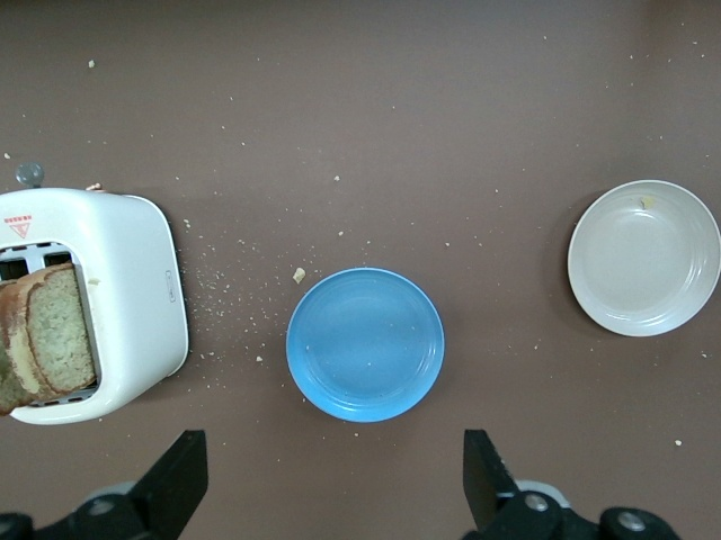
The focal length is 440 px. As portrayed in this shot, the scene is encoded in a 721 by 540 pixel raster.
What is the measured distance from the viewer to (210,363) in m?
0.566

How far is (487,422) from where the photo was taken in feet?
1.911

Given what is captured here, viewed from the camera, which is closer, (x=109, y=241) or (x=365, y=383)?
(x=109, y=241)

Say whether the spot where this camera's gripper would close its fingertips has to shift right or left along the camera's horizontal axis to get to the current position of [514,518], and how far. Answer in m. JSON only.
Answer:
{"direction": "right", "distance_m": 0.044}

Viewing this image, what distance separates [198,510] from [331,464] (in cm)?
19.1

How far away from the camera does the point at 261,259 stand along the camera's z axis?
55.6 centimetres

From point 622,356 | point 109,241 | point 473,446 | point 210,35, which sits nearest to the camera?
point 473,446

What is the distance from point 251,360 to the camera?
1.862 ft

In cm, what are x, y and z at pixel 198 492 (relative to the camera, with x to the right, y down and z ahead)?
(-5.5, 7.2, 14.4)

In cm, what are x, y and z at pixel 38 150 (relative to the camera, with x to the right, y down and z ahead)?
(-40.4, -15.5, 53.6)

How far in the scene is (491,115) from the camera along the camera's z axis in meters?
0.548

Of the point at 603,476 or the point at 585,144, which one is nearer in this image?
the point at 585,144

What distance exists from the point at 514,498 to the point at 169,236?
0.517 m

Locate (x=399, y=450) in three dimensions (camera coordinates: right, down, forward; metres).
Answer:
(0.047, 0.236, 0.583)

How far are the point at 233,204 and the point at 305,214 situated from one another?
0.091 m

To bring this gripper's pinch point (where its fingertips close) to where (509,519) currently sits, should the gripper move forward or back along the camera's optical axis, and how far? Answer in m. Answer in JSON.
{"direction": "back", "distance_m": 0.066}

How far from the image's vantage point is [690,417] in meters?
0.588

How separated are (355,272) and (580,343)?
31.4 cm

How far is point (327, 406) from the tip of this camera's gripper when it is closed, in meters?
0.405

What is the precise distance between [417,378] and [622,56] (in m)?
0.482

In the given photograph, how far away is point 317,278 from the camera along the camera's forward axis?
560mm

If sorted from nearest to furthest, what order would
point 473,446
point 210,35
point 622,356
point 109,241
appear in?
point 473,446
point 109,241
point 210,35
point 622,356

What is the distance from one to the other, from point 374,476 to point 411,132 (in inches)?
17.92

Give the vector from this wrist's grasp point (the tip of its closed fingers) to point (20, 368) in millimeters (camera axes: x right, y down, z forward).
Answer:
(-252, 9, 166)

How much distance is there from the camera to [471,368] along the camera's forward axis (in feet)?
1.888

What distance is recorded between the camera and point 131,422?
22.46 inches

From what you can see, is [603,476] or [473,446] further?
[603,476]
